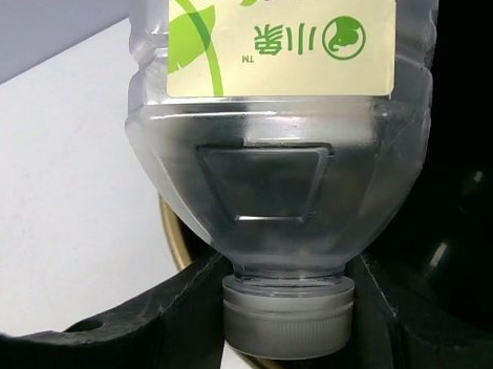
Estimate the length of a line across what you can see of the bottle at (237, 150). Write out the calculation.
True size ≈ 7.3 cm
Edges: (133, 147), (423, 158)
Size in the image = √((423 - 133)² + (158 - 147)²) = 290 px
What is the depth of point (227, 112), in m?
0.092
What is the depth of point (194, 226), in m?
0.109
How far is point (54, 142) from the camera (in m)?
0.508
